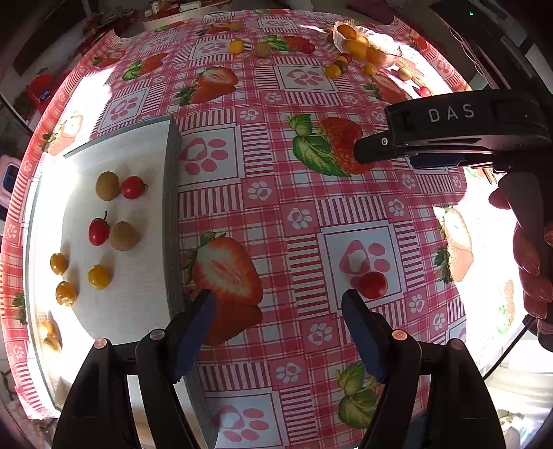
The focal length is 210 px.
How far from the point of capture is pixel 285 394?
5.41 inches

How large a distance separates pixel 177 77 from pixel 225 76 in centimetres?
7.5

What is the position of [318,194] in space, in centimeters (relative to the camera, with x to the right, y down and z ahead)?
(3.4, -3.6, 18.0)

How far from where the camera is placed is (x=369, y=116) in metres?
0.214

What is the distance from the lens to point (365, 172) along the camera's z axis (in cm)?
19.1

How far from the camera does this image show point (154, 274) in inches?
5.86

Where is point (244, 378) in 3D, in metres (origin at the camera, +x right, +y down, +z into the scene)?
(-0.027, 0.112, 0.139)

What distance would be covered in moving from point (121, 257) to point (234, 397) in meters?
0.151

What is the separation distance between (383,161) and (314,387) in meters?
0.225

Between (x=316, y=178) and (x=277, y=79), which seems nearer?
(x=316, y=178)

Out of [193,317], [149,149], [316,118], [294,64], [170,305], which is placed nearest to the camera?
[193,317]

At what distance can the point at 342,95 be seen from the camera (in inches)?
8.65

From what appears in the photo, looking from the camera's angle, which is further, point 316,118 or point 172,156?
point 316,118

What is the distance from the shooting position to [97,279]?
0.127 meters

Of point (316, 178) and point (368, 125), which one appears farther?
point (368, 125)

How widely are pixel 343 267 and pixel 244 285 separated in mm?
80

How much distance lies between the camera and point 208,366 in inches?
5.47

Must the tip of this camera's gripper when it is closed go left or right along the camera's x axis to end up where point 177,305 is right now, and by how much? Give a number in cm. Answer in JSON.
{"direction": "left", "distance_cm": 6.9}

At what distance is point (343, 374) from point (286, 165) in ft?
0.620

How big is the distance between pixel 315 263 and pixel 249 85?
22.1cm

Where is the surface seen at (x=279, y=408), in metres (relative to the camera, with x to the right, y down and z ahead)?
(0.001, 0.142, 0.133)

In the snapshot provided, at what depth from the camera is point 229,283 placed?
0.157 metres

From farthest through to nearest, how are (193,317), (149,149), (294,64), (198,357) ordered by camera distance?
(294,64)
(149,149)
(198,357)
(193,317)

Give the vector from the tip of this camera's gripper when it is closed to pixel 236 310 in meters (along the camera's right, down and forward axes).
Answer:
(-0.031, 0.022, 0.022)

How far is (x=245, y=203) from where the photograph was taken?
0.174 metres

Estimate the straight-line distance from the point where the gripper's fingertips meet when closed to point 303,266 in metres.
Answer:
0.041

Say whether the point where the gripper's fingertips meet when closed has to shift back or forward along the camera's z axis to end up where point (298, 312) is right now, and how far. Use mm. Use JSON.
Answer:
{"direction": "forward", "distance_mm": 25}
